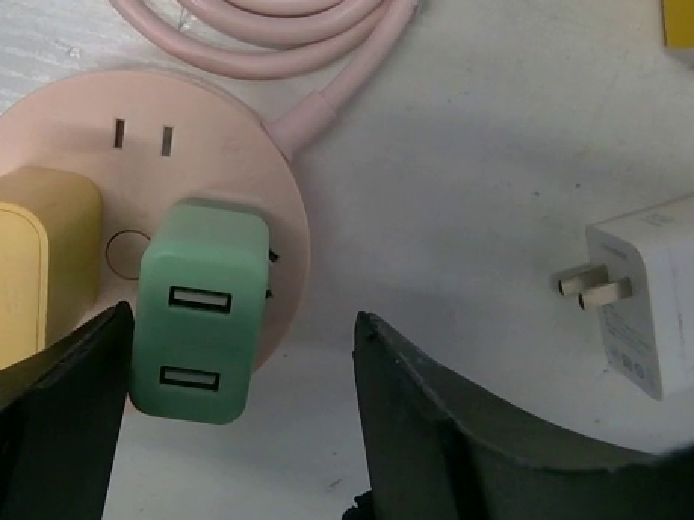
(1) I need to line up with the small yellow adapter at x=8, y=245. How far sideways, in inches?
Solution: left by 1.8
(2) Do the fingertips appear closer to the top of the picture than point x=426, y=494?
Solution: yes
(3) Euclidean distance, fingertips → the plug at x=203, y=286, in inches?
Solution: 1.2
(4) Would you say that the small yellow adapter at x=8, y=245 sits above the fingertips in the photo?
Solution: yes
